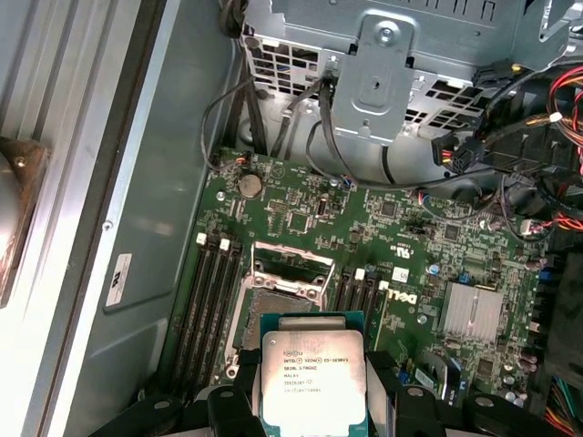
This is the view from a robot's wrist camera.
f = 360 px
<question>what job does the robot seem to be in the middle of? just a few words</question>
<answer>installing or removing a cpu</answer>
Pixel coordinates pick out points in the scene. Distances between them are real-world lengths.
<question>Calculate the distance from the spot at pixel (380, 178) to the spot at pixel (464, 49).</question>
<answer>12.2 cm</answer>
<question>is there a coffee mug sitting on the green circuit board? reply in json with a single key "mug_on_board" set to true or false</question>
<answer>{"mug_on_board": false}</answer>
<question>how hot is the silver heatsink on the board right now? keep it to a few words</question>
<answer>can't tell from a photo</answer>
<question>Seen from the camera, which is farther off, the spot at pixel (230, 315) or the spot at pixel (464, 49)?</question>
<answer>the spot at pixel (230, 315)</answer>
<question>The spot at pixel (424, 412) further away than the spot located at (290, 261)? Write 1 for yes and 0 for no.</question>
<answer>0</answer>
